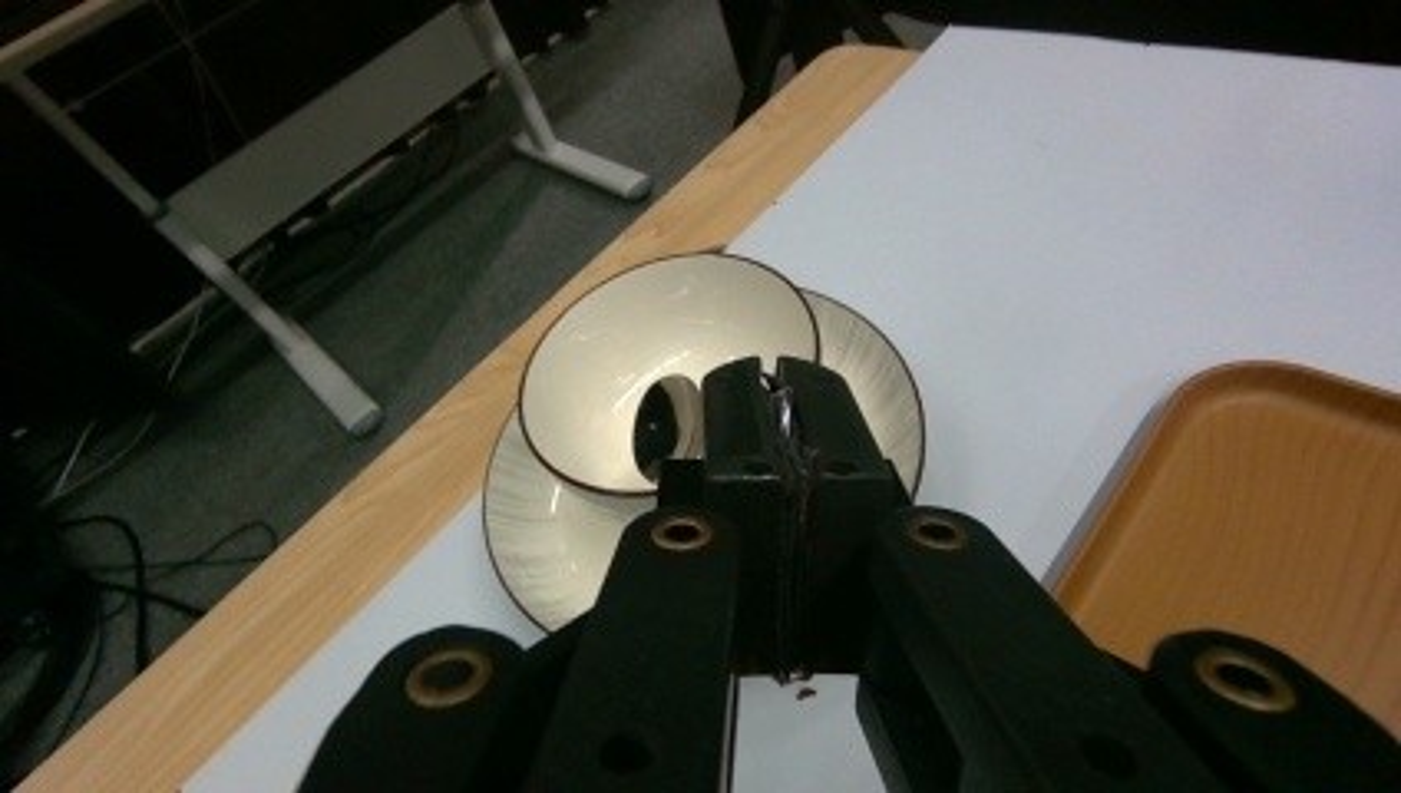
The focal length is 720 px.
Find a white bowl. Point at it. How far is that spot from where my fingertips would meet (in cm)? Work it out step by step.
Where the fingertips would meet: at (765, 438), depth ≈ 11.2 cm
White bowl: at (692, 312), depth ≈ 29.9 cm
Ahead = object depth - fingertip depth = 29.9 - 11.2 = 18.7 cm
Right of the fingertips ≈ -1.3 cm
Down from the fingertips ≈ -4.1 cm
Straight-line distance = √(ahead² + right² + down²) = √(18.7² + (-1.3)² + (-4.1)²) = 19.2 cm
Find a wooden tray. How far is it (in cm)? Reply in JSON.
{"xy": [1244, 540], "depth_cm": 23.3}
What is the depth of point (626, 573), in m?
0.068
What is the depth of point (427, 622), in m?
0.308
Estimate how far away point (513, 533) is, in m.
0.290
